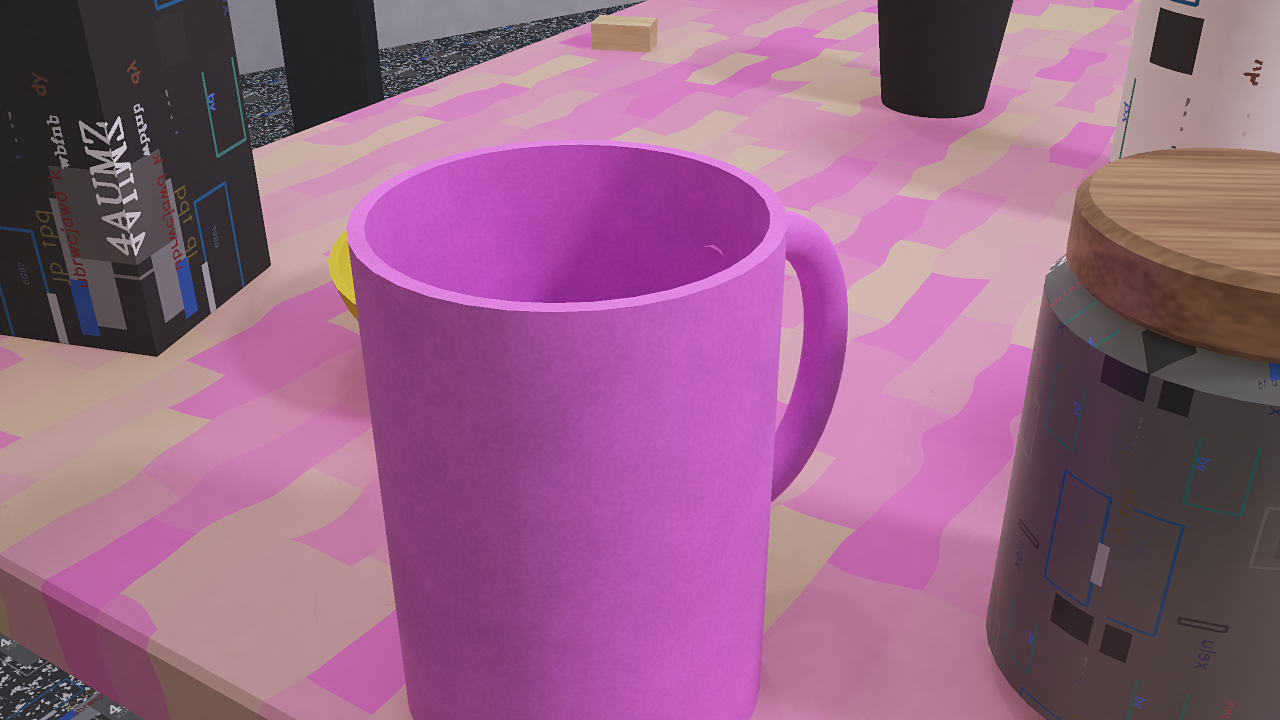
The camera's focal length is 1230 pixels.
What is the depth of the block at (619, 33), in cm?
71.9
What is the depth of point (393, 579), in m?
0.241
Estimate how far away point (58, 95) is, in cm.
35.3
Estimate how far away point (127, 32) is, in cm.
35.8
